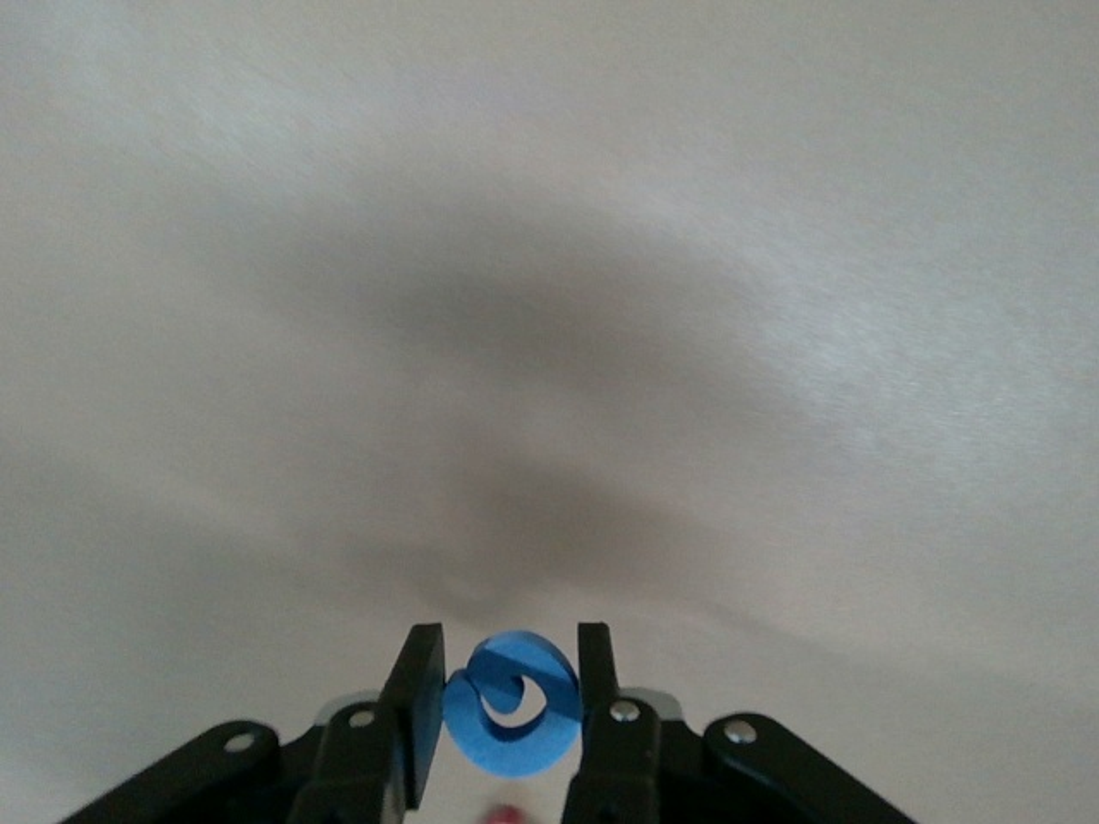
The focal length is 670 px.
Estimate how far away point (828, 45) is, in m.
0.166
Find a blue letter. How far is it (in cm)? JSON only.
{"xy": [512, 701], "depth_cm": 14.9}
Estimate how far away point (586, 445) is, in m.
0.193
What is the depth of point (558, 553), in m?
0.199
